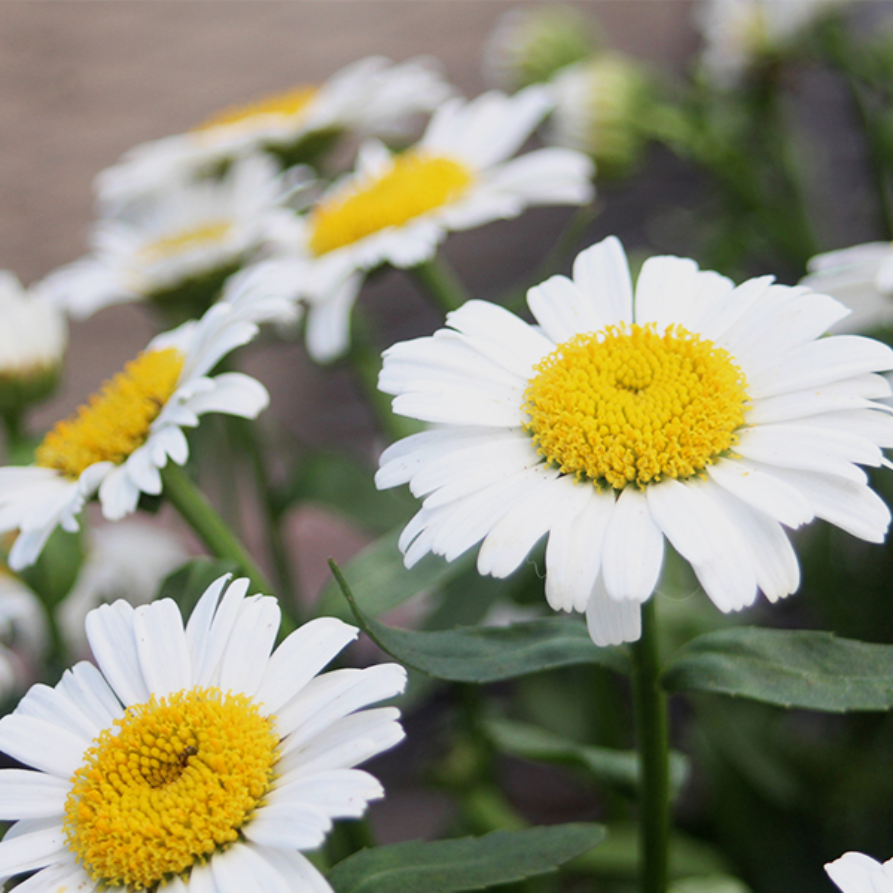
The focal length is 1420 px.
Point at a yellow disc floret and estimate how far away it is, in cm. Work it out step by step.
Location: (634, 405)
Edges: (527, 411), (744, 396)
Apparent span = sqrt((744 - 527)^2 + (411 - 396)^2) = 218 px
True span ≈ 2.5 cm
Depth = focal length * true span / apparent span = 1420 * 2.5 / 218 = 16.3 cm
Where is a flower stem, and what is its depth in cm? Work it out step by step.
Location: (210, 524)
Edges: (162, 469), (270, 594)
Apparent span = sqrt((270 - 162)^2 + (594 - 469)^2) = 165 px
True span ≈ 2.1 cm
Depth = focal length * true span / apparent span = 1420 * 2.1 / 165 = 18.1 cm
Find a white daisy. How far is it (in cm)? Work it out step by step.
Location: (283, 125)
Edges: (95, 182), (441, 75)
Apparent span = sqrt((441 - 95)^2 + (182 - 75)^2) = 362 px
True span ≈ 6.7 cm
Depth = focal length * true span / apparent span = 1420 * 6.7 / 362 = 26.3 cm
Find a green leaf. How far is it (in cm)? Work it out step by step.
Location: (487, 648)
Edges: (362, 627), (627, 660)
Apparent span = sqrt((627 - 362)^2 + (660 - 627)^2) = 267 px
True span ≈ 3.1 cm
Depth = focal length * true span / apparent span = 1420 * 3.1 / 267 = 16.5 cm
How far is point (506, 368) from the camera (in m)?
0.169
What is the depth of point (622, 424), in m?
0.159
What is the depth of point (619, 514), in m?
0.152
